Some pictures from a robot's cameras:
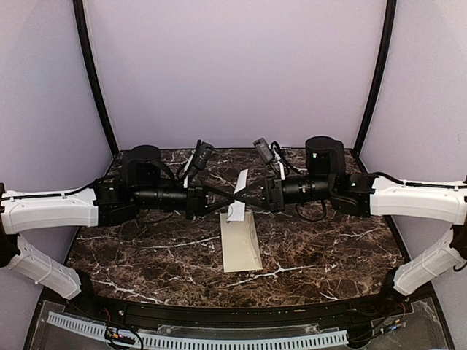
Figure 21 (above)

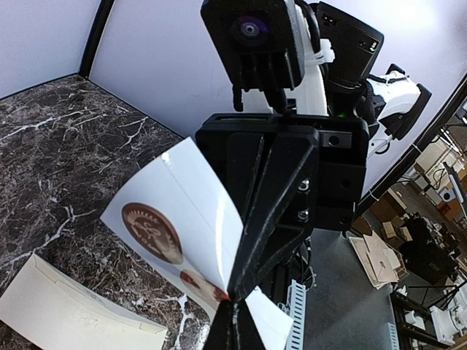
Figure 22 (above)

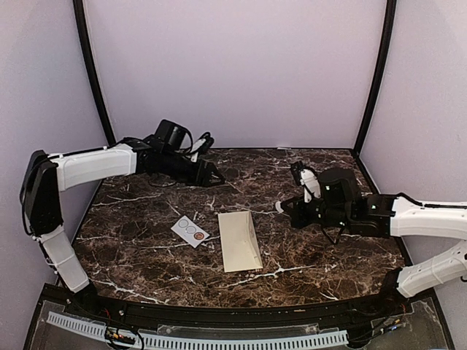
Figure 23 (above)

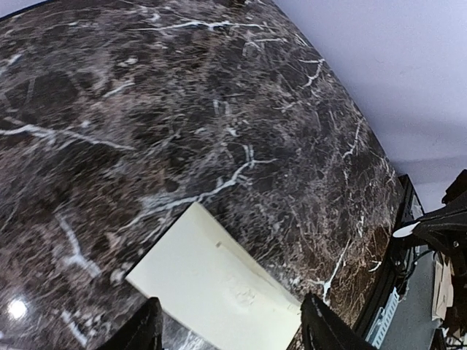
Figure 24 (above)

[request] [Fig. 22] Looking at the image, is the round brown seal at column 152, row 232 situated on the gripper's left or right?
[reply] Left.
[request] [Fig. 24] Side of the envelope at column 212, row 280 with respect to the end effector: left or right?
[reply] Left.
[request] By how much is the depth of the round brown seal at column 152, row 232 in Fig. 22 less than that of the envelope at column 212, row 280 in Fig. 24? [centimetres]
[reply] 16.1 centimeters.
